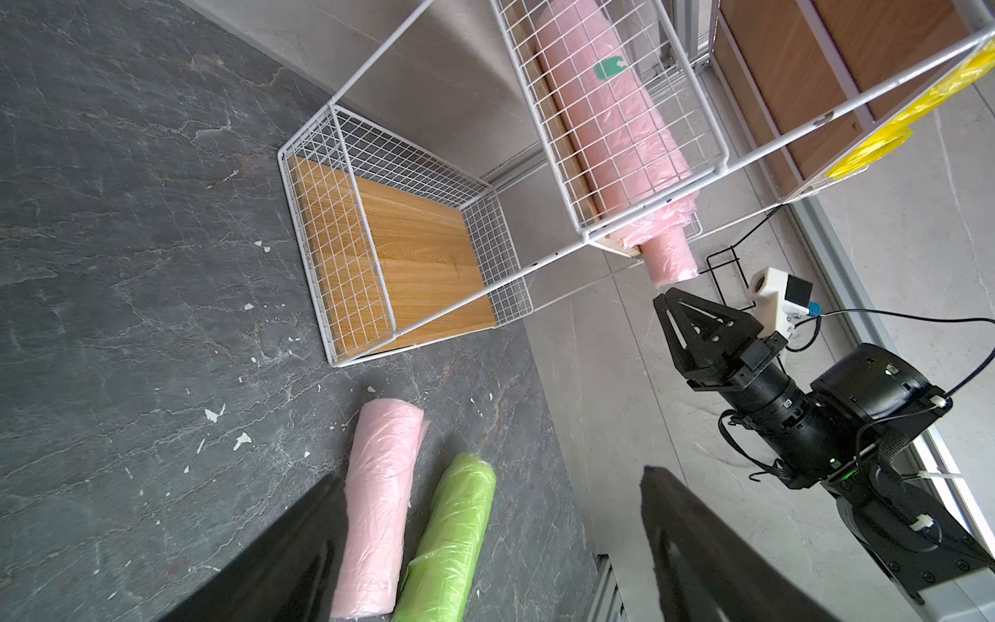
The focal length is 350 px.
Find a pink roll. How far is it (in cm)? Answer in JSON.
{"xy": [392, 428], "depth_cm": 28.3}
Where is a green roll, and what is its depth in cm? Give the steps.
Pixel: (443, 564)
Edge pixels: (423, 535), (479, 552)
Size in the image = √((479 − 423)² + (552 − 535)²) = 59 px
Real size ≈ 5.1 cm
Distance = focal length × real size ÷ size in the image = 350 × 5.1 ÷ 59 = 30.3 cm
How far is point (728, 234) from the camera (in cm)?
57.6
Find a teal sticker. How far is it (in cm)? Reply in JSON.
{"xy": [613, 66], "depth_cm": 20.6}
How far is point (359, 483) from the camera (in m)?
0.260
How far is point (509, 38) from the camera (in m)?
0.220
